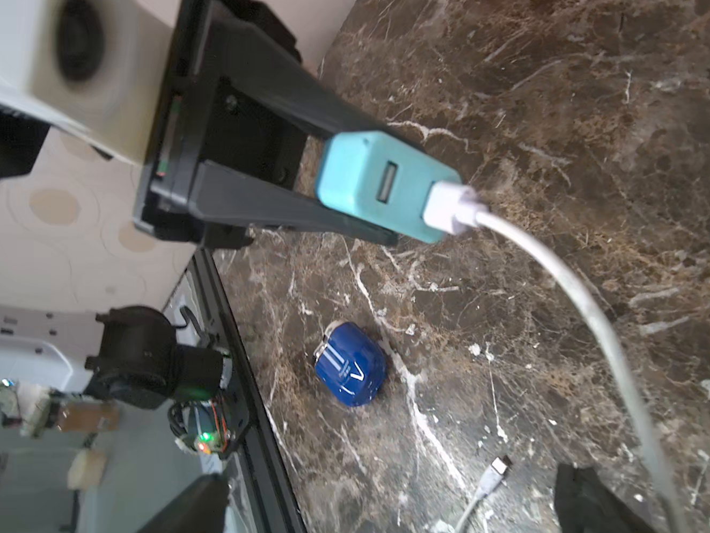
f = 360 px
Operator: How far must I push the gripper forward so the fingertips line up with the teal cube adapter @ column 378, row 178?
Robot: 52 mm forward.
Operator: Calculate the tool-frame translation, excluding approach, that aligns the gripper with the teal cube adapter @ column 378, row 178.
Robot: 6 mm left and 66 mm up.
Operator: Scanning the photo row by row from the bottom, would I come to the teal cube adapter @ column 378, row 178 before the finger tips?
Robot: No.
